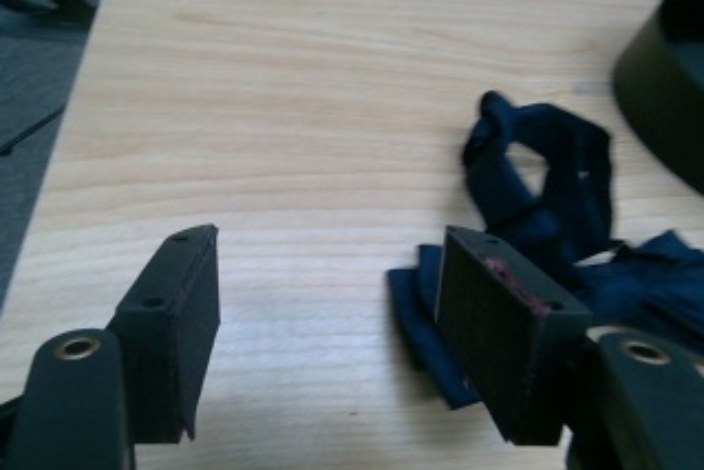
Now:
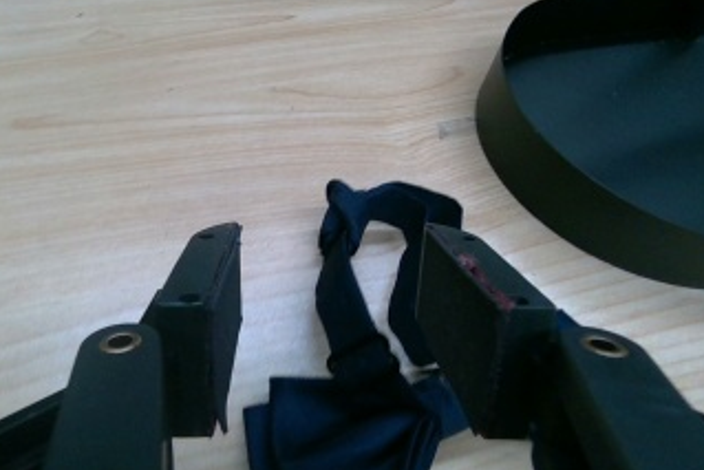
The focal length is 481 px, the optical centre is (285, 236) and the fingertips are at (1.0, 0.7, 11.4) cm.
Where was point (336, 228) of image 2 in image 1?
[488, 135]
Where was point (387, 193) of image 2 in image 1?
[537, 113]
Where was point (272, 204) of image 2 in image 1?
[415, 117]
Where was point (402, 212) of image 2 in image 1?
[548, 136]
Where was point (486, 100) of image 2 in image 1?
[630, 63]
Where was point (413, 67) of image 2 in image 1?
[550, 33]
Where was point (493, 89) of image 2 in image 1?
[639, 55]
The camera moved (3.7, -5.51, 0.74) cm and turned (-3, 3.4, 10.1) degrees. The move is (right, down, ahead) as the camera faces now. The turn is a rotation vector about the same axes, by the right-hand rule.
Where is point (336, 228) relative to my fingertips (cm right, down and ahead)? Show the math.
Match in image 1: (488, 135)
Lens distortion: small
Without the rotation = (488, 135) rotated by (3, -3.4, -10.1) degrees = (435, 80)
Parallax in y = 80 - 228 = -148 px
Pixels from centre = 80 - 236 = -156 px
Depth = (focal length * move down - pixels from centre * move ahead) / parallax = (481 * (-5.51) - (-156) * 0.74) / (-148) = (-2650.31 - (-115.44)) / (-148) = -2534.87 / (-148) = 17.1 cm
Right of the camera = (x - centre x) * depth / focal length = (336 - 285) * 17.1 / 481 = 1.8 cm
Down from the camera = (y - centre y) * depth / focal length = (228 - 236) * 17.1 / 481 = -0.3 cm
Offset = (right, down, depth) - fingertips = (1.8, -0.3, 17.1) - (1.0, 0.7, 11.4) = (0.8, -1.0, 5.7) cm
If I closed now, would that point be between the fingertips? no
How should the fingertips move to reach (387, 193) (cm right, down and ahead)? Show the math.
Match in image 1: (537, 113)
Lens distortion: small
Without the rotation = (537, 113) rotated by (3, -3.4, -10.1) degrees = (479, 50)
Parallax in y = 50 - 193 = -143 px
Pixels from centre = 50 - 236 = -186 px
Depth = (focal length * move down - pixels from centre * move ahead) / parallax = (481 * (-5.51) - (-186) * 0.74) / (-143) = (-2650.31 - (-137.64)) / (-143) = -2512.67 / (-143) = 17.6 cm
Right of the camera = (x - centre x) * depth / focal length = (387 - 285) * 17.6 / 481 = 3.7 cm
Down from the camera = (y - centre y) * depth / focal length = (193 - 236) * 17.6 / 481 = -1.6 cm
Offset = (right, down, depth) - fingertips = (3.7, -1.6, 17.6) - (1.0, 0.7, 11.4) = (2.7, -2.3, 6.2) cm
If I closed now, would that point be between the fingertips? no
